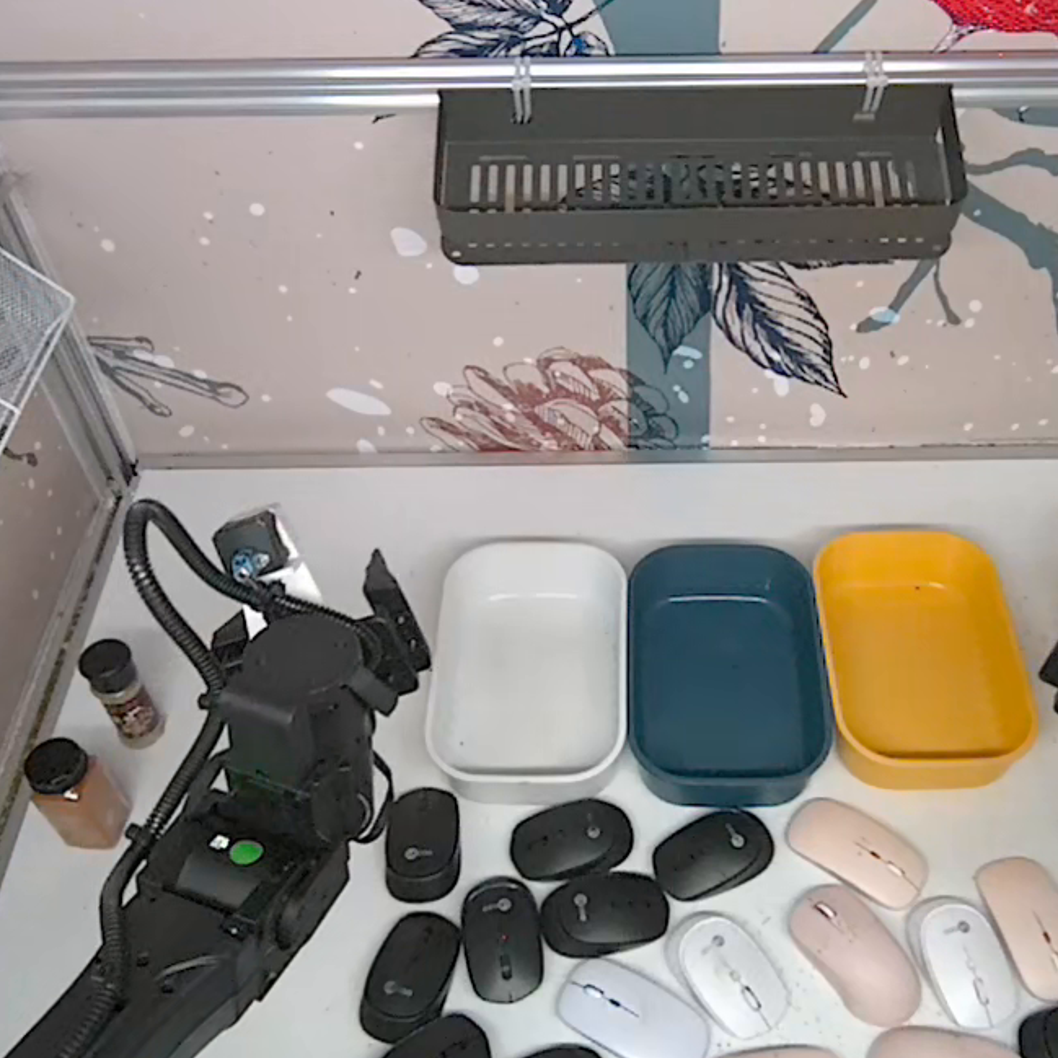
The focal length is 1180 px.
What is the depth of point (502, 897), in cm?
89.3
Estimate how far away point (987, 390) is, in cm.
122.5
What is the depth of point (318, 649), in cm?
59.1
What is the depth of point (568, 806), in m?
0.95
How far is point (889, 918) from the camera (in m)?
0.91
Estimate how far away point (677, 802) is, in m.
0.97
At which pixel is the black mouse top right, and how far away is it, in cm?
(721, 851), 92.5 cm
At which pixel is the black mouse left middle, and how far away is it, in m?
(414, 959), 0.876 m
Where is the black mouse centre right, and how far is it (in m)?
(582, 915), 0.889 m
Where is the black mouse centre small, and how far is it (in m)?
(506, 951), 0.872 m
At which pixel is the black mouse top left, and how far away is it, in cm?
(424, 822), 95.5 cm
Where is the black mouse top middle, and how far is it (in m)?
(577, 835), 0.928 m
